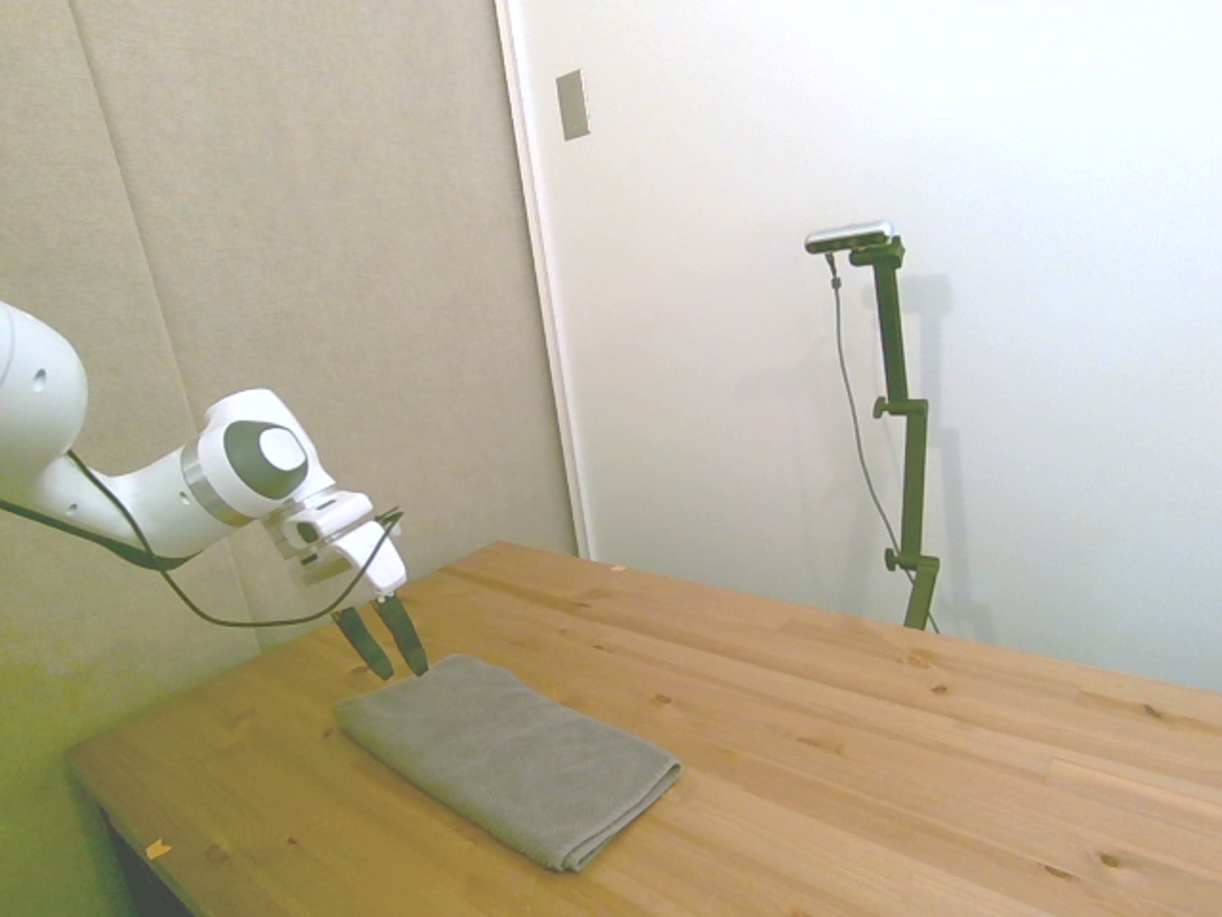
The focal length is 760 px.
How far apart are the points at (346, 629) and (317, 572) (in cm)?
7.9
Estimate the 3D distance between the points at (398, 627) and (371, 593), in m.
0.053
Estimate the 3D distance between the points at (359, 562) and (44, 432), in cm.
29.8
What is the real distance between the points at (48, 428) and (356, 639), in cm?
42.6
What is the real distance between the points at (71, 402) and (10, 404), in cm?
4.1
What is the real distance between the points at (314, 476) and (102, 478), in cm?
18.6
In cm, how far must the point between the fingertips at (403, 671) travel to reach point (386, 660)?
4.3
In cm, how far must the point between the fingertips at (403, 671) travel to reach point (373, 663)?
4.5
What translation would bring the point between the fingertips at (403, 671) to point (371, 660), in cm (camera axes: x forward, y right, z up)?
2.0, -4.3, 0.8
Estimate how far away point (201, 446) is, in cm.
68.9
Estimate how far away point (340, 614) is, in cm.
85.7
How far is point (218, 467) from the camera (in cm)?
67.8
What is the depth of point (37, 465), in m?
0.533
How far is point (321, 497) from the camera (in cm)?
79.2
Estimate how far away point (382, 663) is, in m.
0.874
